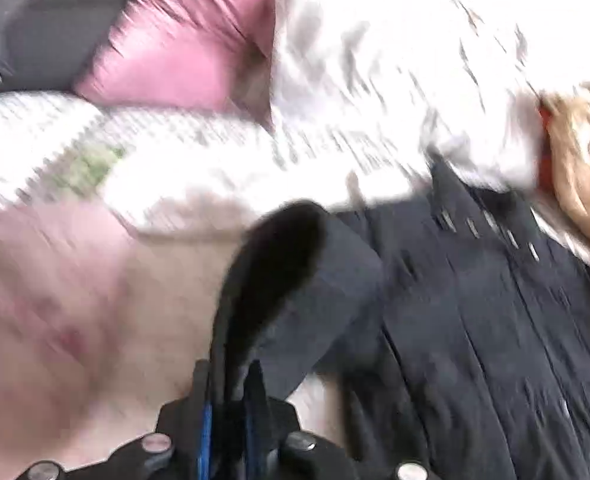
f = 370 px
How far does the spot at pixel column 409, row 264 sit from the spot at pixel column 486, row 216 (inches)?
Approx. 9.7 in.
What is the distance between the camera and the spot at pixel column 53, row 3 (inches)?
Approx. 27.0 in.
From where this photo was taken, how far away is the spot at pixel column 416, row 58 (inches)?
Approx. 29.0 in.
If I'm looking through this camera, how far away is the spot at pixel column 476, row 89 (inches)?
Approx. 30.5 in.
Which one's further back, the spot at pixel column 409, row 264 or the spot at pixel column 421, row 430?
The spot at pixel column 409, row 264.
